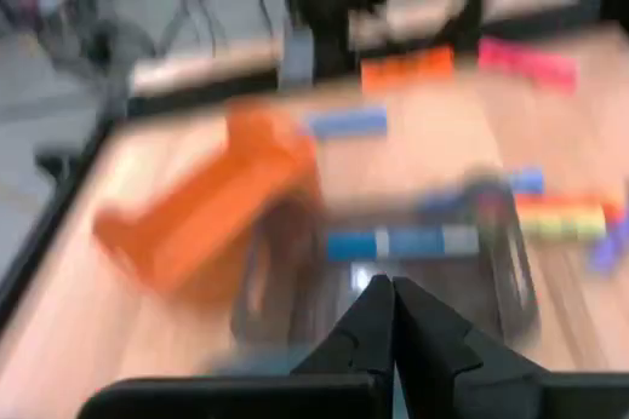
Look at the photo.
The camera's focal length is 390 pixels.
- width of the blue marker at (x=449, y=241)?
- around 1.1 inches
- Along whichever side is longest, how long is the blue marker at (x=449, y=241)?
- around 5.4 inches
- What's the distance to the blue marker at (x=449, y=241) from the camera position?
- around 13.6 inches
